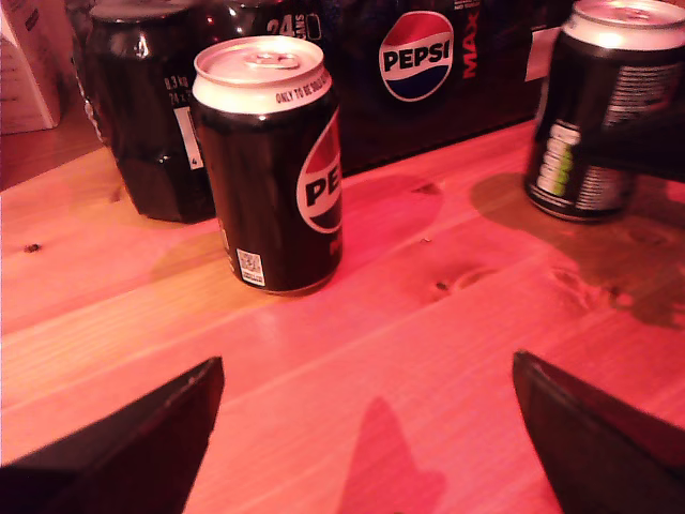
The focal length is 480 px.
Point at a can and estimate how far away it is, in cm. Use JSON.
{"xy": [264, 102], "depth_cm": 18.9}
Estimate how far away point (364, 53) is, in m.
0.30
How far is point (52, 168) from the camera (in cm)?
36.2
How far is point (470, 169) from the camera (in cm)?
35.2
